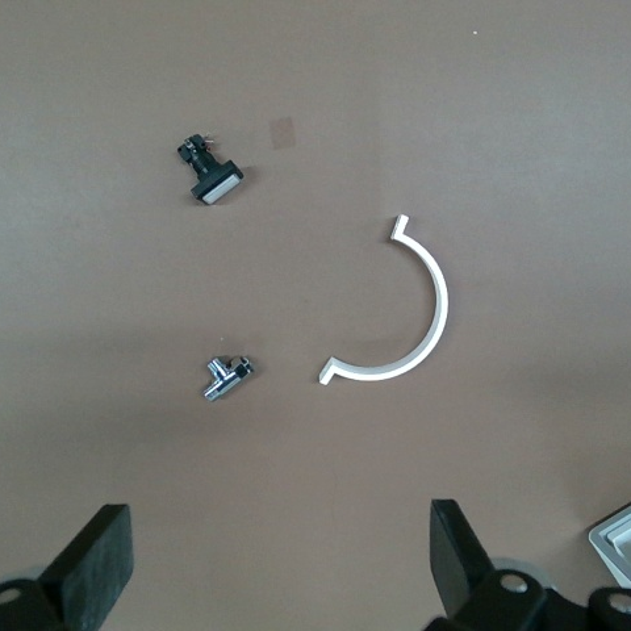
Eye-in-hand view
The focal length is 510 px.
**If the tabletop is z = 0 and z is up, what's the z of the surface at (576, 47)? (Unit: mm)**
0 mm

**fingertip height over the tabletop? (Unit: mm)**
394 mm

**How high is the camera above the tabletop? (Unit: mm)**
546 mm

